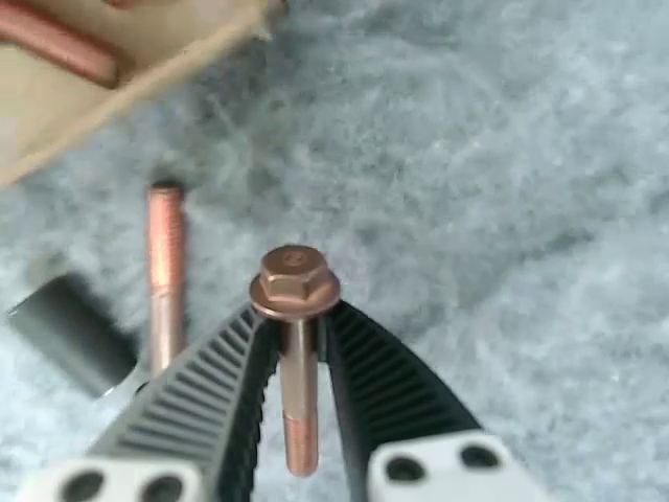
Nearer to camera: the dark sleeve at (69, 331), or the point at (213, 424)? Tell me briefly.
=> The nearer one is the point at (213, 424).
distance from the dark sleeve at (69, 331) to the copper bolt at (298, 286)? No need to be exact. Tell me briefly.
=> About 0.08 meters apart.
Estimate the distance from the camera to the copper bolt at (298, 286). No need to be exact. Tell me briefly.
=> 0.11 meters or so.
